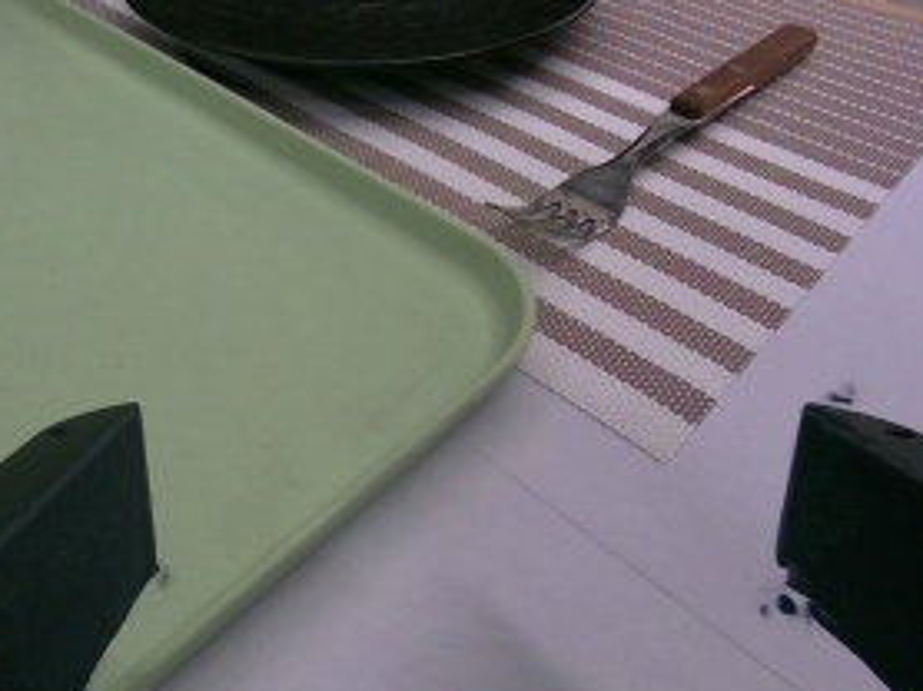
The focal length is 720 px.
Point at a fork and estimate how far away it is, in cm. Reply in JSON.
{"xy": [572, 214], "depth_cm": 22.6}
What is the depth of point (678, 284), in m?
0.21
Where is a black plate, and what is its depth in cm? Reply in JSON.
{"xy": [297, 31], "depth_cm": 29.3}
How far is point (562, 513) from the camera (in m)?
0.16
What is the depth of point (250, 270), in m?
0.21
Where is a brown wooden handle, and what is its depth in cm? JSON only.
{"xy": [778, 54], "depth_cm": 27.9}
